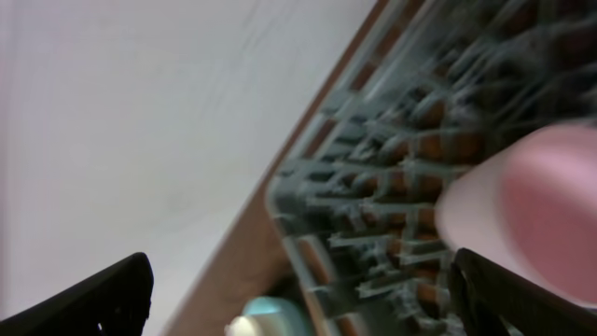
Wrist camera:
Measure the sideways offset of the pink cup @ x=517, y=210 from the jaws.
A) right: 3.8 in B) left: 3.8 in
A) right: 3.8 in
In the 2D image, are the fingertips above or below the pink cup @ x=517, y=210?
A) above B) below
B) below
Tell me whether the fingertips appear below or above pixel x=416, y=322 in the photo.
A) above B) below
A) above
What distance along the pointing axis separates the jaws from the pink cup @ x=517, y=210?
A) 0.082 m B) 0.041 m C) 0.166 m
B) 0.041 m
